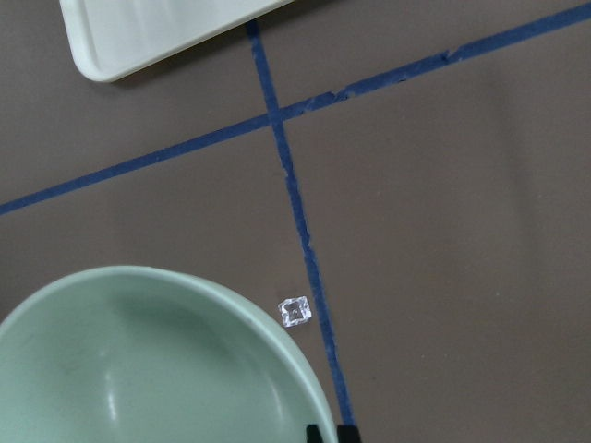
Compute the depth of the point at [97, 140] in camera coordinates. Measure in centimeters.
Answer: 39.3
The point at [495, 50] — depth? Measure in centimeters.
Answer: 28.2
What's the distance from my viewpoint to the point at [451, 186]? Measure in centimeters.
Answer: 29.7
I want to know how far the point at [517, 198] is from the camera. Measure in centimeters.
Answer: 28.4
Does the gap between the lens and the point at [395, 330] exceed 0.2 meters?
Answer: Yes
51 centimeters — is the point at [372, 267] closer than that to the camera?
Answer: Yes
